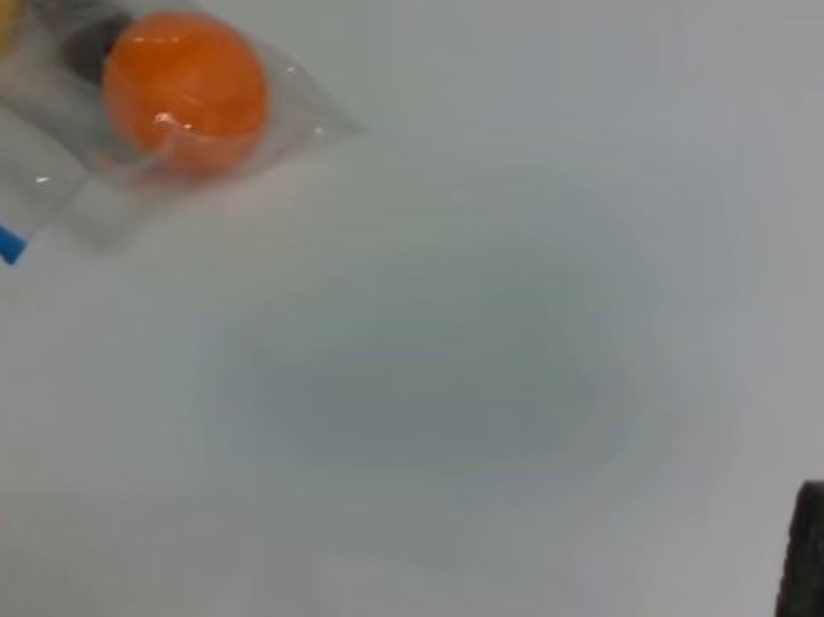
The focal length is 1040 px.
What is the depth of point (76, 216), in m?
0.49
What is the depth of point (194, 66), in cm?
48.0
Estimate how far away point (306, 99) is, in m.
0.55
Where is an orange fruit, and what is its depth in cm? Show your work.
Pixel: (185, 82)
Opposite edges: (104, 93), (266, 93)
Apparent span = 266 - 104 = 162 px
True span ≈ 7.8 cm
Distance from the camera = focal length · true span / apparent span = 1040 · 7.8 / 162 = 50.1 cm
